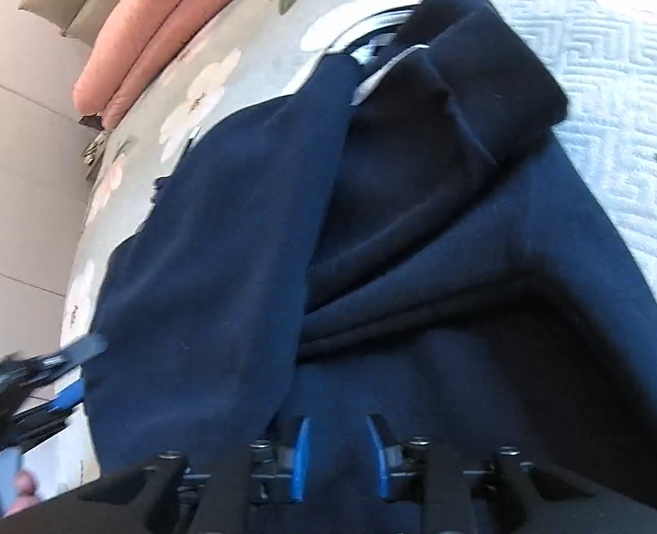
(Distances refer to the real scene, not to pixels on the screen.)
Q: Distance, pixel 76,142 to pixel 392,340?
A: 200.5cm
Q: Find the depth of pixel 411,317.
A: 18.9cm
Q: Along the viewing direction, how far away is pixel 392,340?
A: 17.9cm
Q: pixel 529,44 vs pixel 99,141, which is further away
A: pixel 99,141
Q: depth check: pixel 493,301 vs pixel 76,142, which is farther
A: pixel 76,142
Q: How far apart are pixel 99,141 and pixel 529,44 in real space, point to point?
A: 175.3cm
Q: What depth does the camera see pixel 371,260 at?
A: 21.2cm
